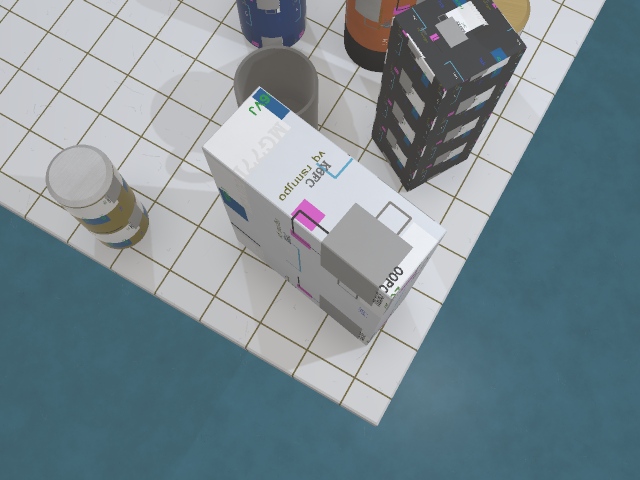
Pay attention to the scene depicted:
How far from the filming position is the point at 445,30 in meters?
0.505

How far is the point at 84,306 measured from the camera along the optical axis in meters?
1.398

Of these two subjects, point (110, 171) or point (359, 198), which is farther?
point (110, 171)

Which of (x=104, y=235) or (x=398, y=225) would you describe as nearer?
(x=398, y=225)

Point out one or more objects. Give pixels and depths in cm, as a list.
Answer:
- can (97,196): 55.1 cm

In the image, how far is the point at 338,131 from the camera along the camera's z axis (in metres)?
0.710

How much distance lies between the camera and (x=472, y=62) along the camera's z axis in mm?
498

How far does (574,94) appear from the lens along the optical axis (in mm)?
1531

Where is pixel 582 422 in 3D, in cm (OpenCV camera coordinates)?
(50.0, 34.8, 134.2)

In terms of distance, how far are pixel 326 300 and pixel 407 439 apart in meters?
0.814

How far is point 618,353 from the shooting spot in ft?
4.522

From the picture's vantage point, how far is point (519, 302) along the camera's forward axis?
55.31 inches

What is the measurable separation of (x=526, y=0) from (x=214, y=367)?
3.153 ft

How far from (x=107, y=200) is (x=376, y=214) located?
23.6 centimetres

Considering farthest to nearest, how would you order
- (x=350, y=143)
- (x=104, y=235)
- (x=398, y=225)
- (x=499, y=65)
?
(x=350, y=143) → (x=104, y=235) → (x=499, y=65) → (x=398, y=225)

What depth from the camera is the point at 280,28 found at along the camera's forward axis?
2.266 ft

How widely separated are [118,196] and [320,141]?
20.4 centimetres

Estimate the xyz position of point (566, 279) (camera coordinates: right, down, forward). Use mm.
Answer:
(497, 80, 1418)
